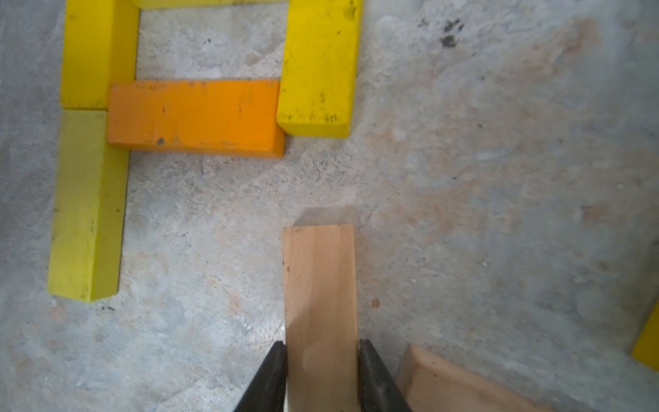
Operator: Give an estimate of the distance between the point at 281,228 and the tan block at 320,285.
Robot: 35 mm.
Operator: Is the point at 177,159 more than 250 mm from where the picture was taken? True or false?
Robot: False.
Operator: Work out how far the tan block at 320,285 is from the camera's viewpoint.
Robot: 91 mm.
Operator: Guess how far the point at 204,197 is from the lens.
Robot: 121 mm.
